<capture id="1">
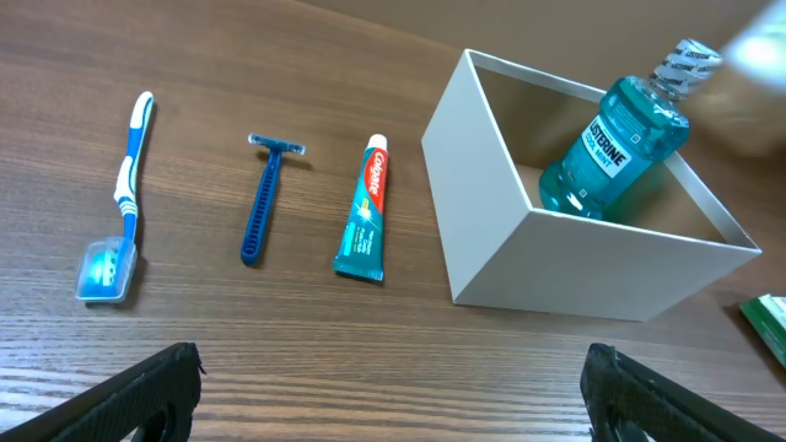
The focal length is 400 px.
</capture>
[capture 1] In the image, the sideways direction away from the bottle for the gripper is left.
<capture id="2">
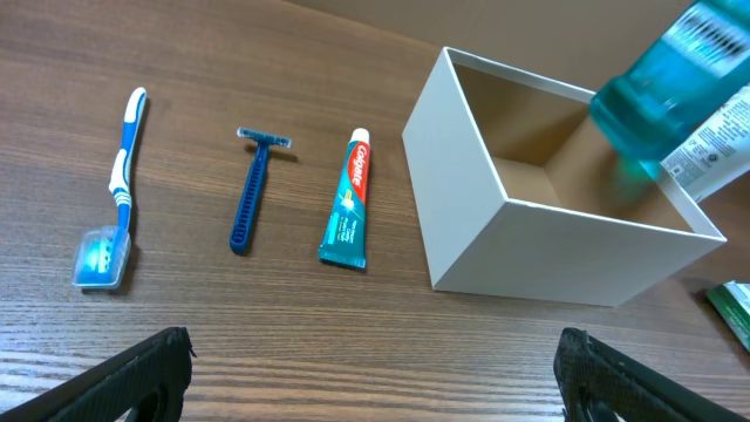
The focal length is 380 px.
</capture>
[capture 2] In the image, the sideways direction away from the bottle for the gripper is left.
